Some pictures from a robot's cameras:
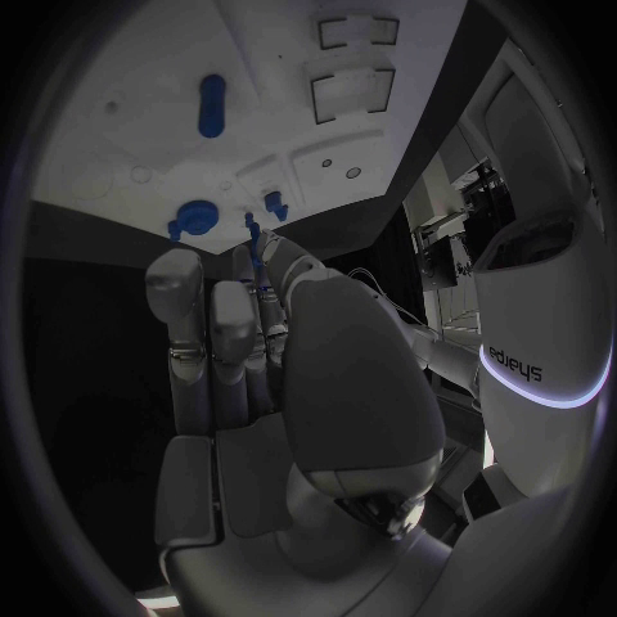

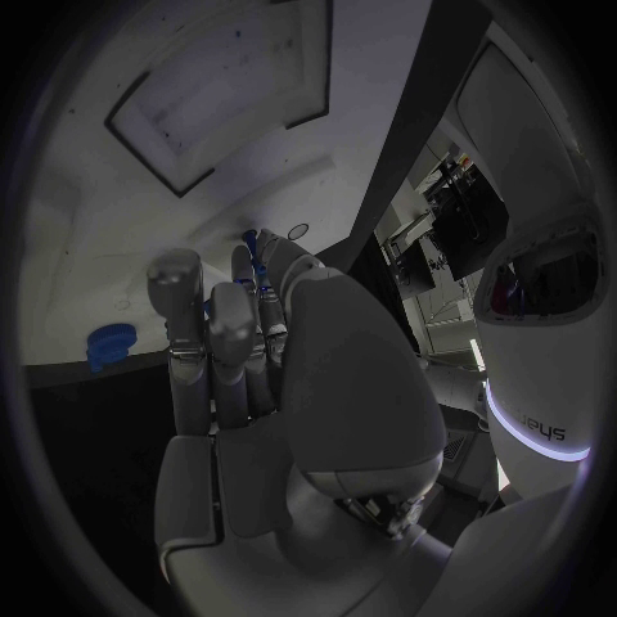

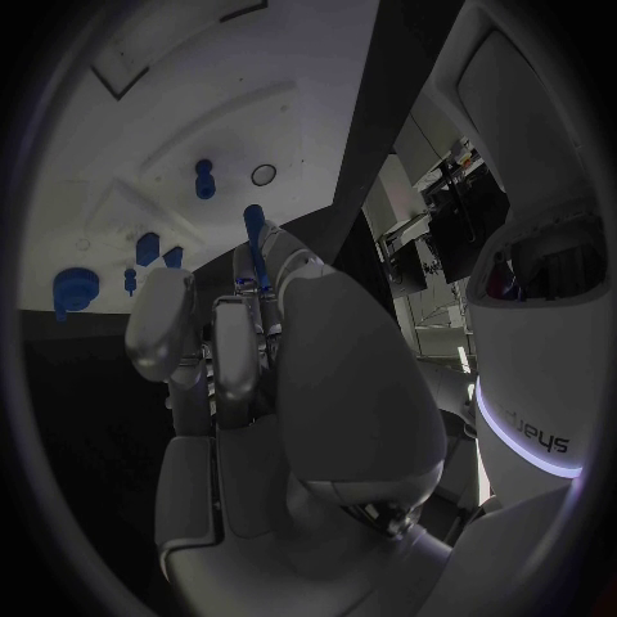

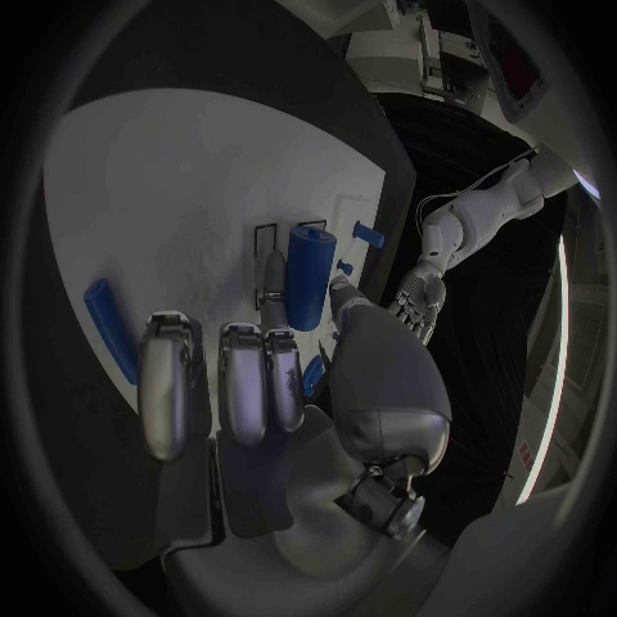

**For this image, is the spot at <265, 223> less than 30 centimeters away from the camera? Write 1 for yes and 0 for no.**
1

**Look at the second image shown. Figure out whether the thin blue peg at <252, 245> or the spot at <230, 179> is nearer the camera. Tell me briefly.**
Should be the spot at <230, 179>.

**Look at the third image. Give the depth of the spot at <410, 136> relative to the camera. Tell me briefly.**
Looks like 66.8 centimeters.

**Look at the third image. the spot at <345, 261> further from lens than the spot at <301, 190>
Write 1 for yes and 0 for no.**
1

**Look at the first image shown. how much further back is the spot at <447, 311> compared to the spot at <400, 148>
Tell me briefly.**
My estimate is 291.8 centimeters.

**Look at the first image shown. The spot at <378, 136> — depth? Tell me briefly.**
Maybe 15.3 centimeters.

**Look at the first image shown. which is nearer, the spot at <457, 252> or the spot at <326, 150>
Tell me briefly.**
The spot at <326, 150>, it seems.

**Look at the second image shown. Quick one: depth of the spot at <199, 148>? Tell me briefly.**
Around 4.3 centimeters.

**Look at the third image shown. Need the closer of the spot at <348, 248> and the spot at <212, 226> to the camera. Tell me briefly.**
The spot at <212, 226> is closest.

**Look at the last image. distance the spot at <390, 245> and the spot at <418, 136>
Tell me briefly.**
Roughly 105.7 centimeters in a straight line.

